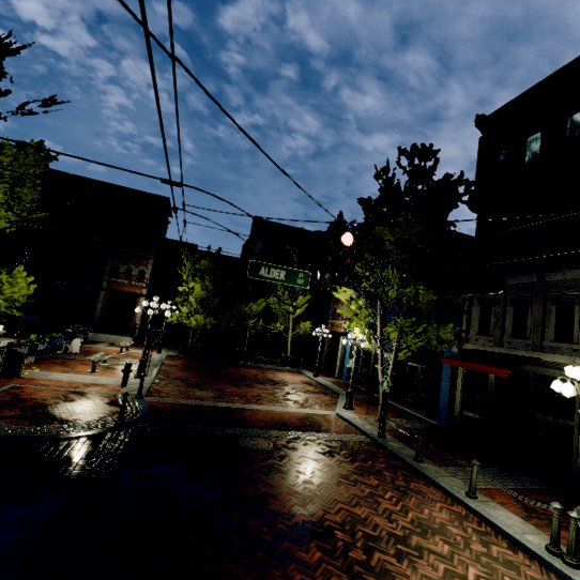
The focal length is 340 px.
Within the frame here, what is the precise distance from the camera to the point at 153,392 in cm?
1421

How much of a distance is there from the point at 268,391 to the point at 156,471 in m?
10.3

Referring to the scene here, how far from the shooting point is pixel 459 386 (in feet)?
47.6

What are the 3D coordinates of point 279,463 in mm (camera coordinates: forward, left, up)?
(8856, 227, -4407)

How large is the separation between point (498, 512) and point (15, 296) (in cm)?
1284

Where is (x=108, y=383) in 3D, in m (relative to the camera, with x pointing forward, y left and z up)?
(13.96, 7.07, -3.65)

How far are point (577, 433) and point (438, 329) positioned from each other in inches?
211

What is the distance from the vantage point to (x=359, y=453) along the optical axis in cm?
1044

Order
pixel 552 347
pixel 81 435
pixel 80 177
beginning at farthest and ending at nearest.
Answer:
pixel 80 177 > pixel 552 347 > pixel 81 435

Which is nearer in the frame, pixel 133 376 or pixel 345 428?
pixel 345 428

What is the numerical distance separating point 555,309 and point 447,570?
939 centimetres

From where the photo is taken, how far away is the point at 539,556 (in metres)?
6.04

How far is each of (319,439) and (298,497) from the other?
403cm

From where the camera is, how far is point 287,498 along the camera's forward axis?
7.19 meters

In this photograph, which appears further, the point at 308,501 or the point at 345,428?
the point at 345,428

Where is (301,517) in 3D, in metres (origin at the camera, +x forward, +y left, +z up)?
(6.54, -0.23, -4.26)

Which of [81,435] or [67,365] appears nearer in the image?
[81,435]

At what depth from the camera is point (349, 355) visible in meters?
24.2

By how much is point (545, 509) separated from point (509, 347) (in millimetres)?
6011

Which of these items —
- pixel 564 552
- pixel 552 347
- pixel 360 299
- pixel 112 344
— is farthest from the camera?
pixel 112 344

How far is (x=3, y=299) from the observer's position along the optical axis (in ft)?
30.7

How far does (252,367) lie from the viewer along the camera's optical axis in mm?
25274

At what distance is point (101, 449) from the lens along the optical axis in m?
8.25
